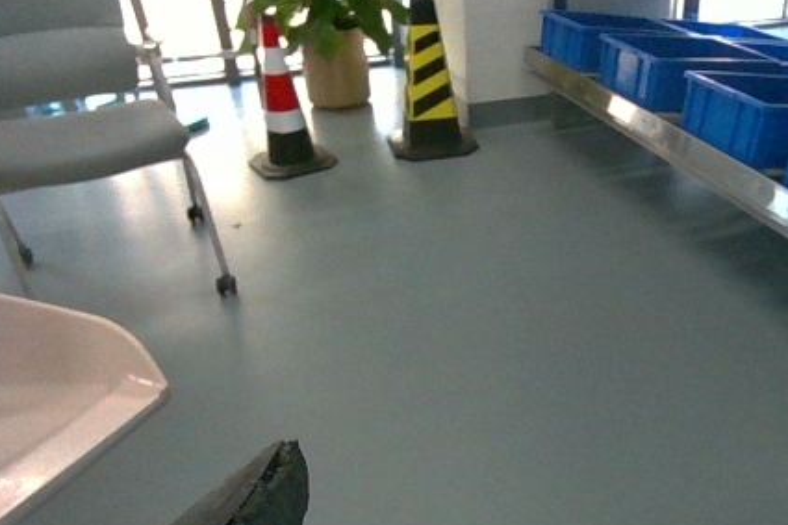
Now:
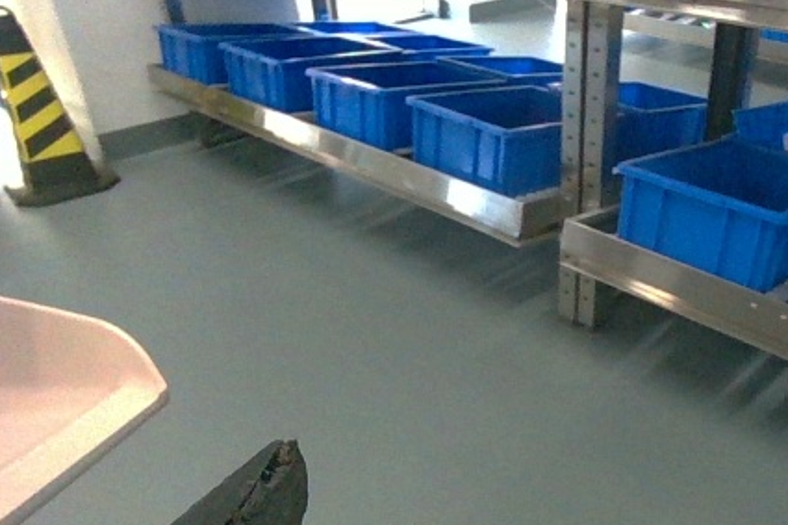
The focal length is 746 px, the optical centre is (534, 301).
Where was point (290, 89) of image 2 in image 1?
[660, 88]
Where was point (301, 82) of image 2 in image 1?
[674, 83]
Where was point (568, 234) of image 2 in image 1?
out of view
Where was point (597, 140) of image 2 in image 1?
out of view
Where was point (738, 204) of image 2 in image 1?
out of view
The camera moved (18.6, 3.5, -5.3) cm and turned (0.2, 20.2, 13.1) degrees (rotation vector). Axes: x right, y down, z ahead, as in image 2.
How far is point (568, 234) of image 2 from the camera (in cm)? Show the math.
In image 1: out of view, so can't triangulate
Estimated depth: about 158.7 cm
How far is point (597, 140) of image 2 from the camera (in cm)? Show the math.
In image 1: out of view, so can't triangulate
Estimated depth: about 161.7 cm
